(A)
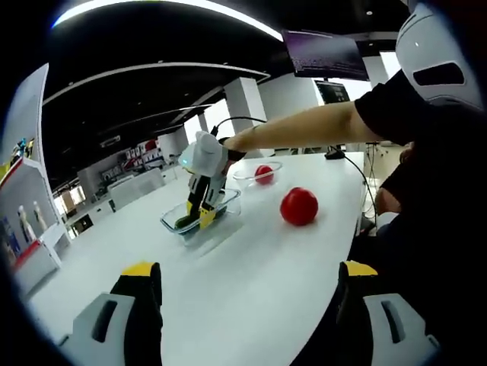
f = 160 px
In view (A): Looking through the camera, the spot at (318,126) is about 0.27 m away.
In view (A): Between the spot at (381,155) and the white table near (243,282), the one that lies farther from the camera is the spot at (381,155).
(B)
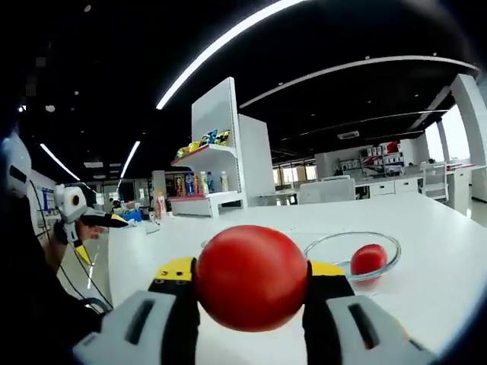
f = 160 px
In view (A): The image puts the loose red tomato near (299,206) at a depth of 0.28 m.
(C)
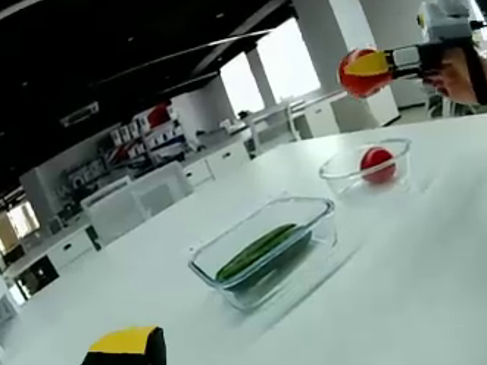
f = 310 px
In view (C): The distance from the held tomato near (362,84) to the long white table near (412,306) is 0.28 m.
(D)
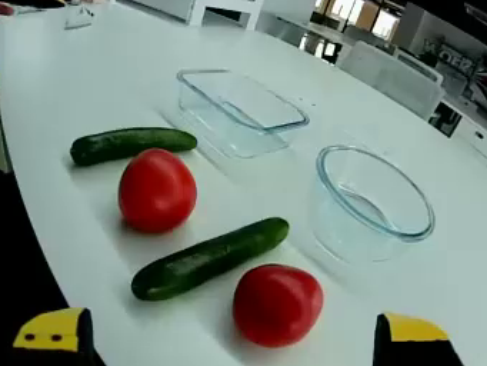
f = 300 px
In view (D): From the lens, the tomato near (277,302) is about 0.19 m away.
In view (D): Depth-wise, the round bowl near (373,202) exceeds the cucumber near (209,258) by 0.18 m.
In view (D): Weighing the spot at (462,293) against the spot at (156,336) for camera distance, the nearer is the spot at (156,336).
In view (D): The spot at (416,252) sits 0.36 m from the camera.
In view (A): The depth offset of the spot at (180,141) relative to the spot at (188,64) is 3.88 m.
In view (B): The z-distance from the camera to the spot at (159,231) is 0.76 m.
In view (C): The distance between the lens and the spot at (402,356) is 0.19 m.
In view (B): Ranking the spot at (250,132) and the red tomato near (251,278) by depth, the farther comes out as the spot at (250,132).
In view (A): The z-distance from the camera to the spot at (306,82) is 3.71 m.
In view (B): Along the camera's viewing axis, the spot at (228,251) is 0.07 m out.
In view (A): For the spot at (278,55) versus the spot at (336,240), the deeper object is the spot at (278,55).
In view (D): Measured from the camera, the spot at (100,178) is 0.30 m away.
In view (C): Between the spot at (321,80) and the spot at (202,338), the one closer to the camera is the spot at (202,338).
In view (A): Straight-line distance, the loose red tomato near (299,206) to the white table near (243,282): 0.16 m.
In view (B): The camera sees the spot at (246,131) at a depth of 3.27 m.
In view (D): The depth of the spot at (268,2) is 2.62 m.
